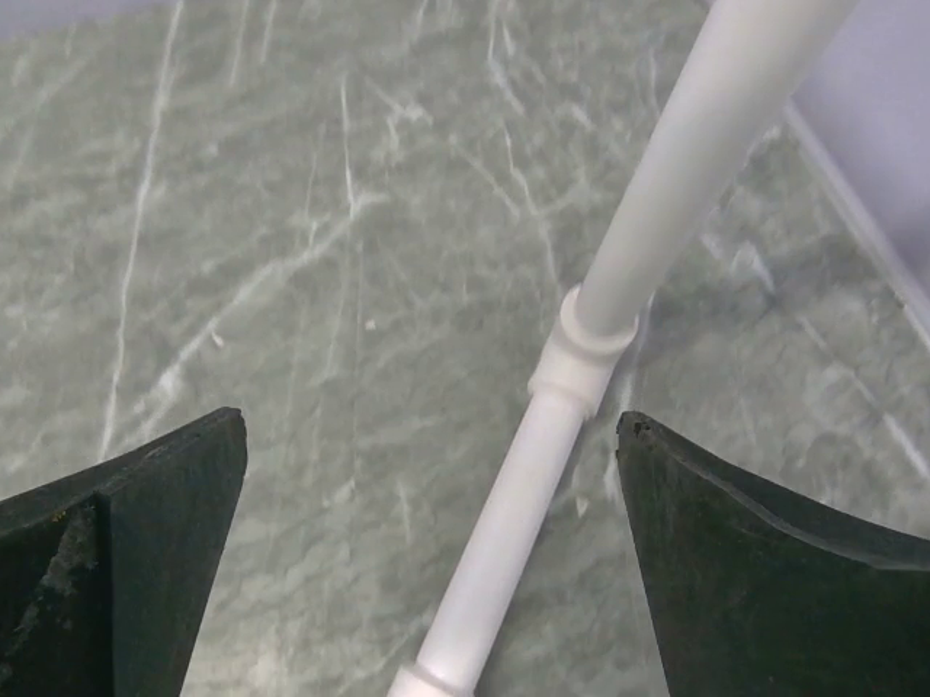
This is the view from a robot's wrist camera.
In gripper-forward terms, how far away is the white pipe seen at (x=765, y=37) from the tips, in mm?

52 mm

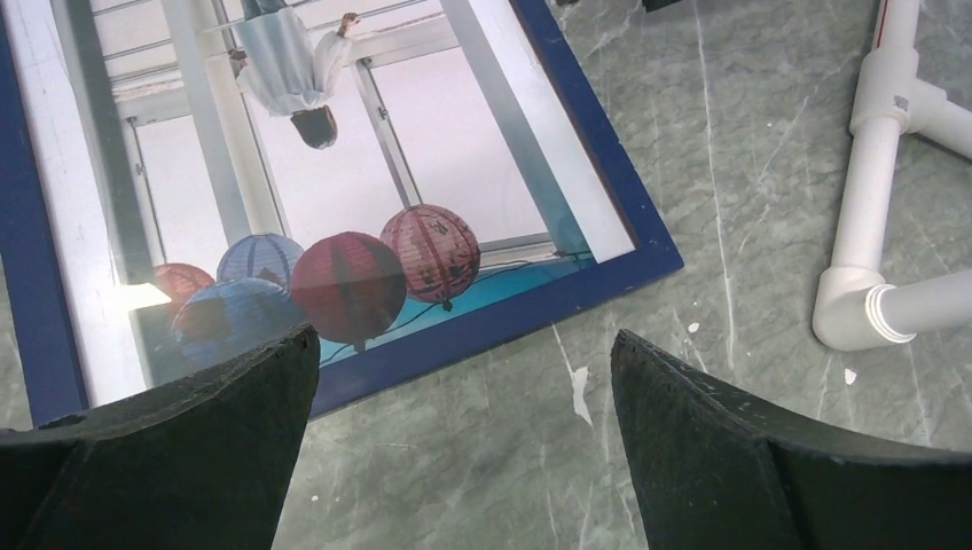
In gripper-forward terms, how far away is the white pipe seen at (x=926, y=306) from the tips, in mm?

65 mm

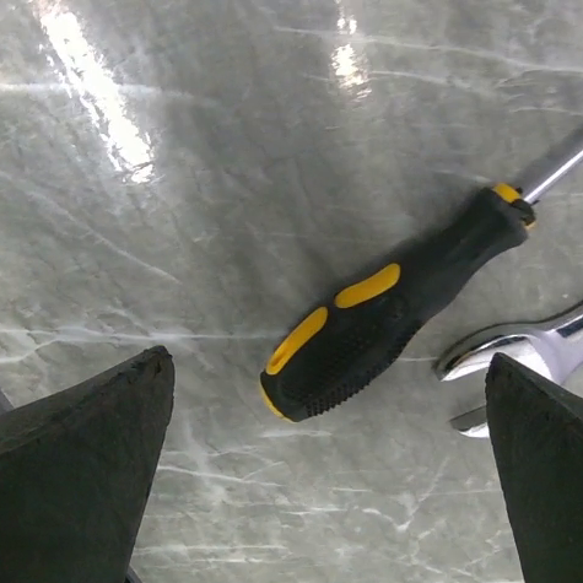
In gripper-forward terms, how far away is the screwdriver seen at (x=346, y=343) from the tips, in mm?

10 mm

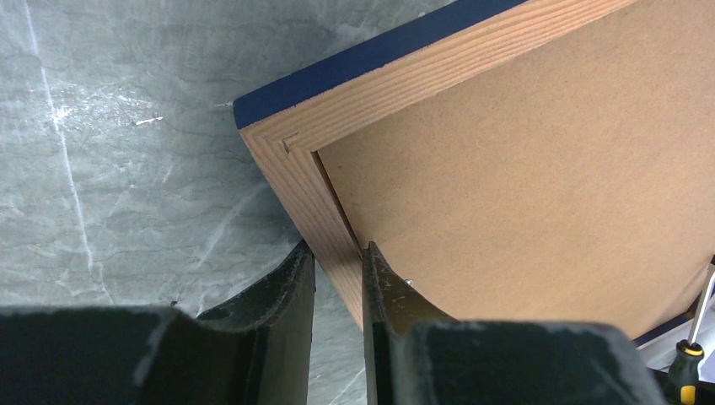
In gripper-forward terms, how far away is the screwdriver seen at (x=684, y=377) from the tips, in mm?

21 mm

